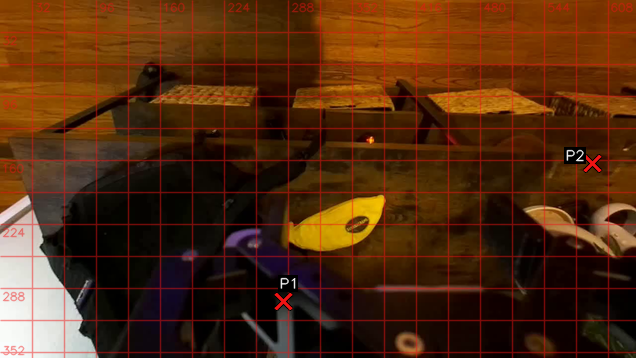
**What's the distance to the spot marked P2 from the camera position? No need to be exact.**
roughly 72 centimeters

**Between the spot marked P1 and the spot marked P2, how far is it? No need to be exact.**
roughly 83 centimeters

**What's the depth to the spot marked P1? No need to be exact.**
roughly 10 centimeters

